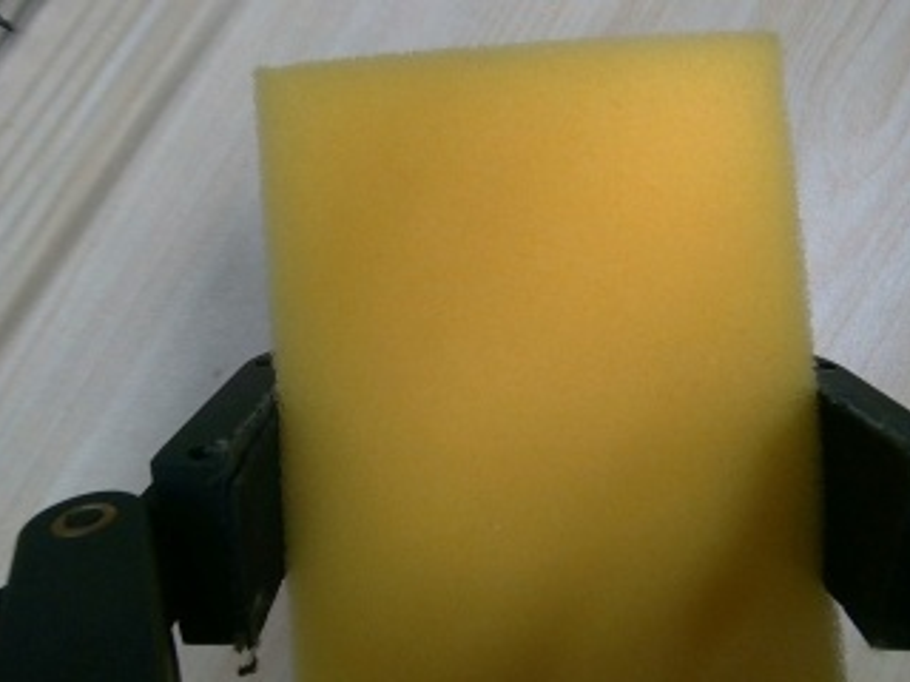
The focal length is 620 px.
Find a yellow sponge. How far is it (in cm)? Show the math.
Position in the image: (544, 348)
Opposite edges: (280, 390), (807, 353)
Span in the image = sqrt((807 - 280)^2 + (390 - 353)^2) = 528 px
Real span: about 6.9 cm
Distance = focal length * real span / span in the image = 620 * 6.9 / 528 = 8.1 cm
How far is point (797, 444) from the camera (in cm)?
8.0
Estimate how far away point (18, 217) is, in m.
0.135
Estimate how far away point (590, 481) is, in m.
0.075
